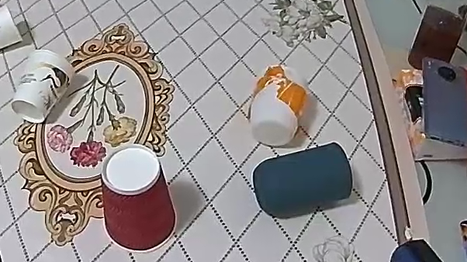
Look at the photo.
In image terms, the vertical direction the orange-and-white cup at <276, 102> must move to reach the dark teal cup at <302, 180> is down.
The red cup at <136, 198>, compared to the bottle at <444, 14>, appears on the left side in the image.
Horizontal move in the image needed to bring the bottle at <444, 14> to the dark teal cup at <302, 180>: left.
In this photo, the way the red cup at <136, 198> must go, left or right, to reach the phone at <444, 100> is right.
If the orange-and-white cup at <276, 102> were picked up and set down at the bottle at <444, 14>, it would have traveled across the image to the right.
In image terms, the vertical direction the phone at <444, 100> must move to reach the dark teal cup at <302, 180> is down.
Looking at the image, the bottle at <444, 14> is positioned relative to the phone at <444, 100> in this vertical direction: up.
